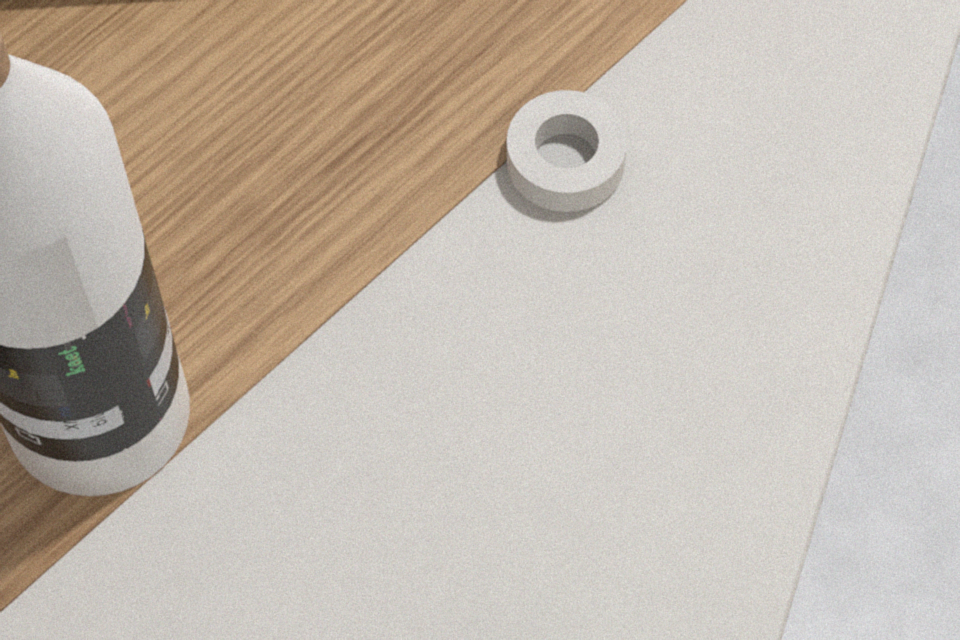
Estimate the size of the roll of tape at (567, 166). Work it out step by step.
Actual span ≈ 6.3 cm
Opposite edges: (567, 90), (567, 211)
Span in pixels = 211 - 90 = 121 px
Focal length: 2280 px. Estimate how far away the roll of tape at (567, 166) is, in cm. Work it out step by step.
Distance = focal length · actual span / span in pixels = 2280 · 6.3 / 121 = 118.7 cm
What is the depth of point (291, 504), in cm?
107.5
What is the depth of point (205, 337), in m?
1.112
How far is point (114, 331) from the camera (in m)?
0.954
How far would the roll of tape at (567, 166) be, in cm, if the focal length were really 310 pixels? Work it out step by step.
Distance = focal length · actual span / span in pixels = 310 · 6.3 / 121 = 16.1 cm
